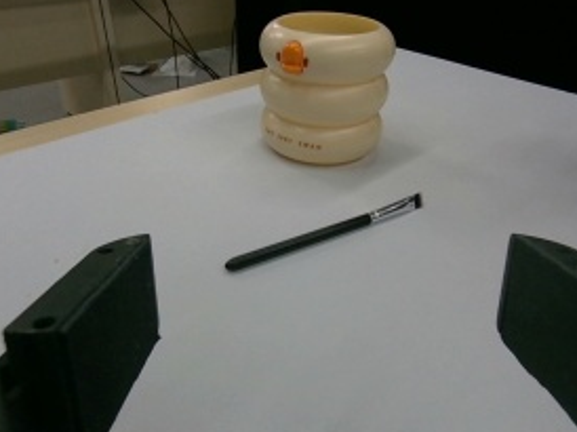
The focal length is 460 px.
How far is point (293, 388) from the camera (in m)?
0.203
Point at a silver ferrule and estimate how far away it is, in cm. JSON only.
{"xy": [405, 205], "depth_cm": 32.5}
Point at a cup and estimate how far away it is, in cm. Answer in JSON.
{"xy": [327, 49], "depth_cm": 31.4}
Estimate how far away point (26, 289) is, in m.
0.245
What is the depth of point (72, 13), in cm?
152.0
